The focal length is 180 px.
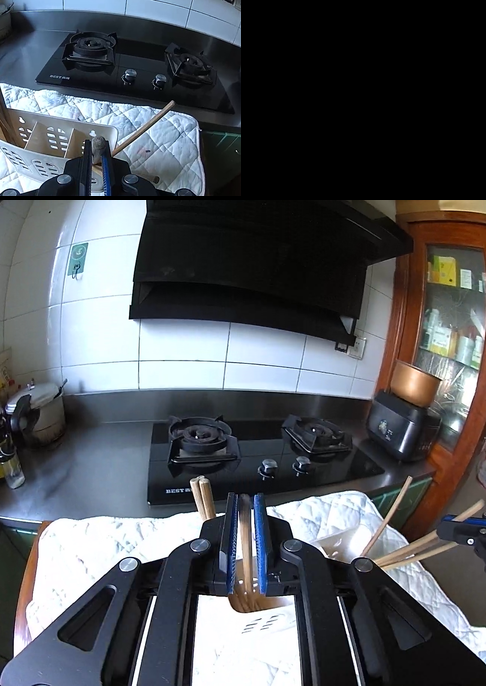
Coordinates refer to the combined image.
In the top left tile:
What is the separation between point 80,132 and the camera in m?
0.26

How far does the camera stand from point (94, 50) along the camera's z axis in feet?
2.15

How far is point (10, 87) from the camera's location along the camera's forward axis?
0.47m

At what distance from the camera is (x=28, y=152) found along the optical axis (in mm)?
201

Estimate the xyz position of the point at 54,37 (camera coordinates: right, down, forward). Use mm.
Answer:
(-326, -313, 810)

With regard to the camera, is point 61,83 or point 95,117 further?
point 61,83

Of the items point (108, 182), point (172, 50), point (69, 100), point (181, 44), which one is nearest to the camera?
point (108, 182)

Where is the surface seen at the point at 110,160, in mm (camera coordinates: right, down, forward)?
(-5, 36, 96)

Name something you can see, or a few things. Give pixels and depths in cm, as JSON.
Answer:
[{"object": "slotted white caddy", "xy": [49, 136], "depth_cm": 27.6}]

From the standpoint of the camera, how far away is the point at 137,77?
0.64 meters

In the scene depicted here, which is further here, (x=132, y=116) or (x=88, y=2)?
(x=88, y=2)

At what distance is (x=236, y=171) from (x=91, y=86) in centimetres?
88.0

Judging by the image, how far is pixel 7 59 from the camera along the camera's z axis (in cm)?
62.4

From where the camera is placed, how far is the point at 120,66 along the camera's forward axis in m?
0.68

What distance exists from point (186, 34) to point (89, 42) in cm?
51.2

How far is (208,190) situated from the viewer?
335 mm

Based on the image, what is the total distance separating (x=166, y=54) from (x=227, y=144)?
48.6 cm

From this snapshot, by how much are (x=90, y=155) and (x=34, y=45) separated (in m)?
0.80
